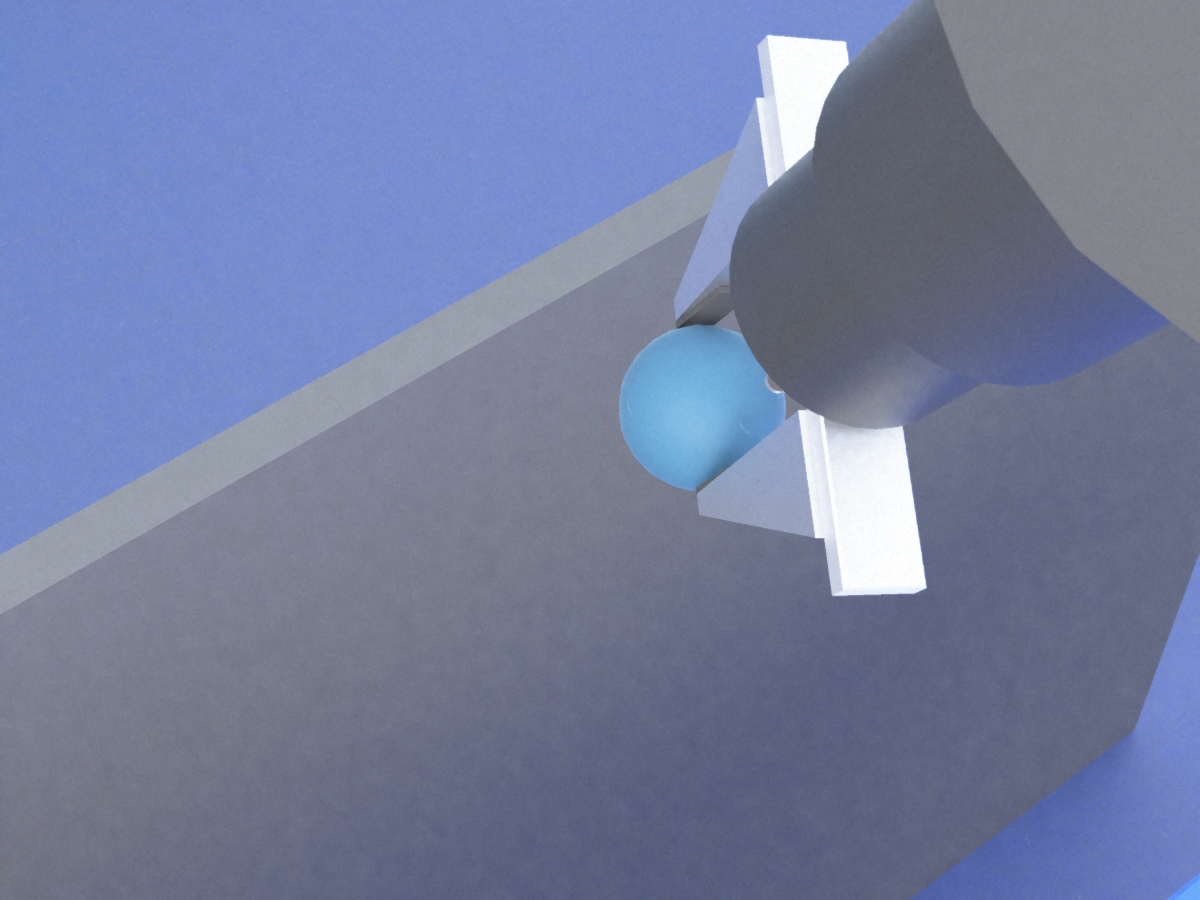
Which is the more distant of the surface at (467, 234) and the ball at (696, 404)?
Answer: the surface at (467, 234)
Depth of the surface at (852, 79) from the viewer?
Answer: 36.4 cm
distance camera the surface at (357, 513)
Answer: 71.2 cm
